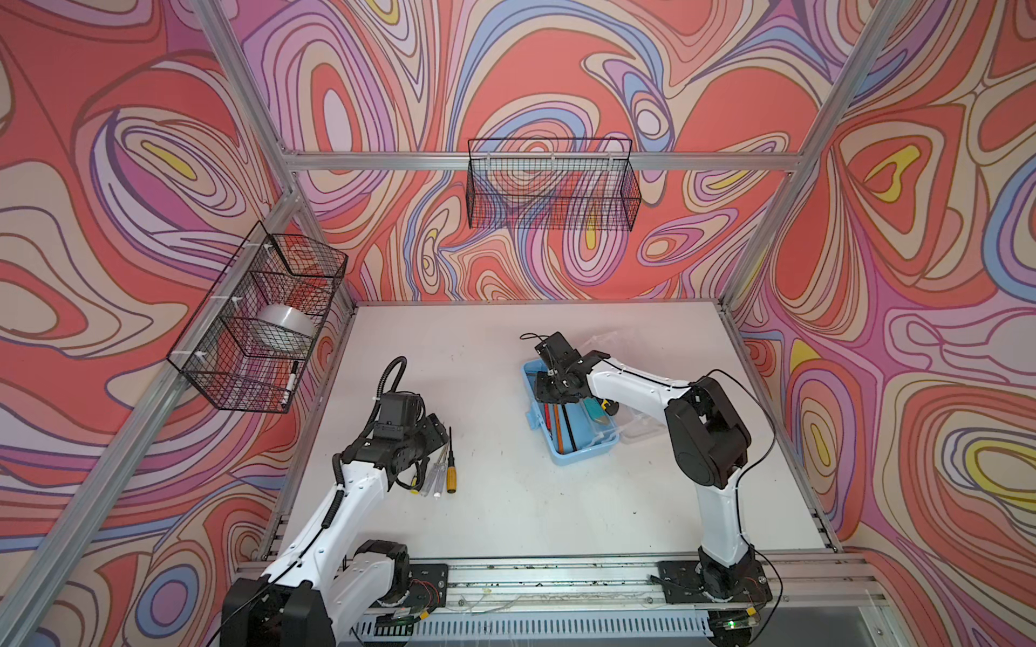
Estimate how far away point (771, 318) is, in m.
1.071
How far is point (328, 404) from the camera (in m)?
1.009
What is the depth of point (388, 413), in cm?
65.1
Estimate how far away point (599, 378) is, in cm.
67.6
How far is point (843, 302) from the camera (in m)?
0.820
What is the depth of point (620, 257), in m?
1.175
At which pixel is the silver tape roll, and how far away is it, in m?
(284, 328), 0.712 m
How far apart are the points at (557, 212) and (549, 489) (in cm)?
69.6
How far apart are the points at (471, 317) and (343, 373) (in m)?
0.405
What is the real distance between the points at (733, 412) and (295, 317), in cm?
76.9
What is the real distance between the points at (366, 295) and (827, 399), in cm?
125.5
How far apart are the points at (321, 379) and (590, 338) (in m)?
0.747
